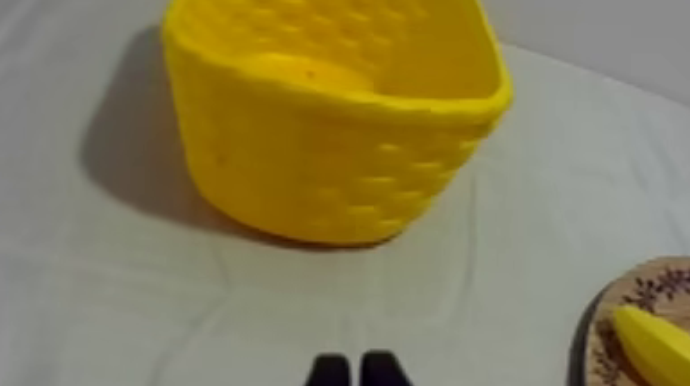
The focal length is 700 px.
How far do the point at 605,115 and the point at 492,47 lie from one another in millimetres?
314

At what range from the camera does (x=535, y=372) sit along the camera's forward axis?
372 millimetres

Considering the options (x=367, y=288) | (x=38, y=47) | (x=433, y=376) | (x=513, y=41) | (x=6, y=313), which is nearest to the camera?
(x=6, y=313)

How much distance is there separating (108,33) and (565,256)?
396mm

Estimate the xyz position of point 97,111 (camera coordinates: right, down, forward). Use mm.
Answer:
(-169, -58, 452)

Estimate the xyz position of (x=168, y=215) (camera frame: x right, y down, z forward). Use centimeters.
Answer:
(-10.2, 1.2, 39.3)

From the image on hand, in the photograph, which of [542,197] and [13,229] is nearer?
[13,229]

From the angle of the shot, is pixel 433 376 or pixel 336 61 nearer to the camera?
pixel 433 376

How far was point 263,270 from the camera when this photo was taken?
0.380 meters

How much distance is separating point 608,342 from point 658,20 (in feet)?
1.475

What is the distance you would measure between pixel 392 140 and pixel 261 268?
105 millimetres

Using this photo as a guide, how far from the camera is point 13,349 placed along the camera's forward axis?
11.58 inches

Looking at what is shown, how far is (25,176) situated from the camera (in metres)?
0.386

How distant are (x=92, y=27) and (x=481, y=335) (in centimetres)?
39.0

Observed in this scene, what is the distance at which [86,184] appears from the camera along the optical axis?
39.4 centimetres

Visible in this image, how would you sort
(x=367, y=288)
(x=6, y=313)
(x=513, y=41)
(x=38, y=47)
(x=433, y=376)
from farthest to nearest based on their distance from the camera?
1. (x=513, y=41)
2. (x=38, y=47)
3. (x=367, y=288)
4. (x=433, y=376)
5. (x=6, y=313)

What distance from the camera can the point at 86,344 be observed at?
309mm

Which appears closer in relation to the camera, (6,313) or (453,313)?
(6,313)

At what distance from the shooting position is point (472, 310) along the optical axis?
400 mm

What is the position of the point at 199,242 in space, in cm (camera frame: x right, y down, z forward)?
(-8.2, 2.7, 38.4)

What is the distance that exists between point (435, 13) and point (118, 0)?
284 millimetres

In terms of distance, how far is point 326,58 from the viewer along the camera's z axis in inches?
21.23

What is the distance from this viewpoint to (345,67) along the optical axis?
54.2cm
